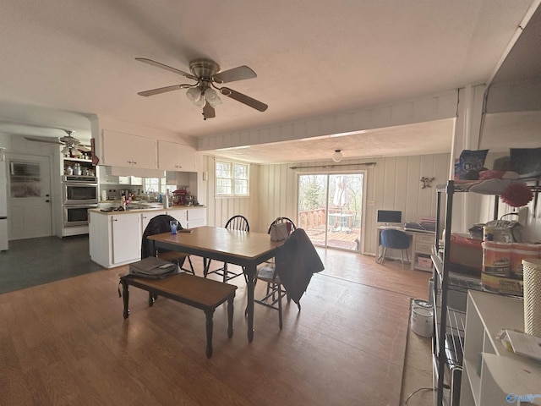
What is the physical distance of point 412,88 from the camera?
2229 mm

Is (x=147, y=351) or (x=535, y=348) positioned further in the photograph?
(x=147, y=351)

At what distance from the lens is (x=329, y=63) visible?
183 centimetres

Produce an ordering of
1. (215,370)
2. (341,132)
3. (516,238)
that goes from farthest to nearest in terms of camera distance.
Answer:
1. (341,132)
2. (215,370)
3. (516,238)

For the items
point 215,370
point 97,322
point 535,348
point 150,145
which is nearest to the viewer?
point 535,348

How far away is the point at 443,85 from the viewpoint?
2.15 metres

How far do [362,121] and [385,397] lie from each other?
8.70 ft

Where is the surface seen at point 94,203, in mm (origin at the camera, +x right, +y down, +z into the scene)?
(-4607, 11, 5898)

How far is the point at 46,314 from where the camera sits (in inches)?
91.5

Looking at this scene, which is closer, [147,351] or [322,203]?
[147,351]

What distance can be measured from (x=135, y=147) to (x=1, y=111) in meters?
1.69

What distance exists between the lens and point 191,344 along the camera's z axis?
6.29 ft

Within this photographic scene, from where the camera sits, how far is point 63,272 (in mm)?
3432

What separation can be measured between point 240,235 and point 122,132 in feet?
8.74

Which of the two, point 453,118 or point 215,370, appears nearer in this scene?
point 215,370

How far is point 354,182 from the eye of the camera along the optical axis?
5203 mm

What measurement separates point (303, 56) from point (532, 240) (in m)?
1.77

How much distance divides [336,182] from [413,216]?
1.76 m

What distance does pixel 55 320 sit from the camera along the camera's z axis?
87.6 inches

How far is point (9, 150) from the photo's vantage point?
16.4 ft

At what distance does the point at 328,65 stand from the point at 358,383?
2.41 metres

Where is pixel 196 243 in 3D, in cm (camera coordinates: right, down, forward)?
(-77, 42, 236)

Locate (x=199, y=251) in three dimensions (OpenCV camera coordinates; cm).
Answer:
(-70, 48, 222)
